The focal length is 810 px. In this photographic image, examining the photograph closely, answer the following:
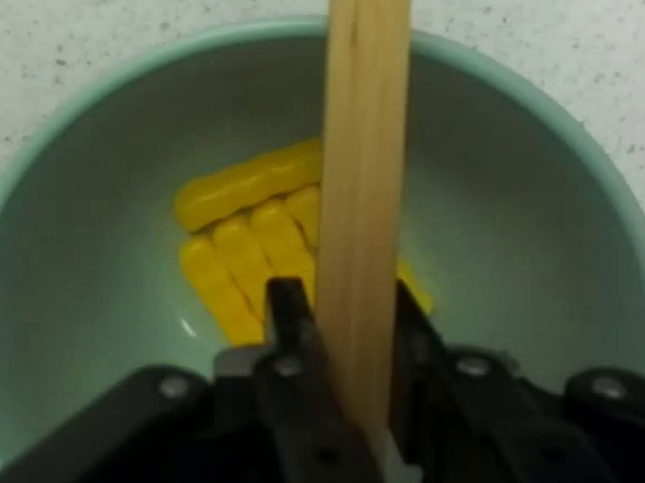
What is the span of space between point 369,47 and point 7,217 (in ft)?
0.309

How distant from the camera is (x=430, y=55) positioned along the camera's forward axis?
0.542 feet

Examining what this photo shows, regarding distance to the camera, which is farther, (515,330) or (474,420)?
(515,330)

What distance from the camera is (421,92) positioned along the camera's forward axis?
18.8 cm

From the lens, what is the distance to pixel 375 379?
5.83 inches

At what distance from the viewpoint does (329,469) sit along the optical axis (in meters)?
0.097

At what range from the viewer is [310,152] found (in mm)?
233

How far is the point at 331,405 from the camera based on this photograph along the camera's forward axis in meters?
0.118

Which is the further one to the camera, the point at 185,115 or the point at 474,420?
the point at 185,115

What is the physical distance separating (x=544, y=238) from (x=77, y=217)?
0.119 m

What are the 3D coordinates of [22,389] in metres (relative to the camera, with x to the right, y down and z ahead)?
(-0.079, 0.039, 0.203)

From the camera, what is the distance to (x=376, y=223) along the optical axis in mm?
146

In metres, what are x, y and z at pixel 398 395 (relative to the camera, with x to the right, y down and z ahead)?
(0.013, 0.027, 0.148)

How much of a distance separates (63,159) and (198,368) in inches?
3.92

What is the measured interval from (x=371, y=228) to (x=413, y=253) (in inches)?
4.12

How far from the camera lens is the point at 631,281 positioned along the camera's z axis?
0.186 metres

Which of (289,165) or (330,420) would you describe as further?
(289,165)

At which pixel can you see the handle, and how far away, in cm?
(368, 83), 14.4 cm
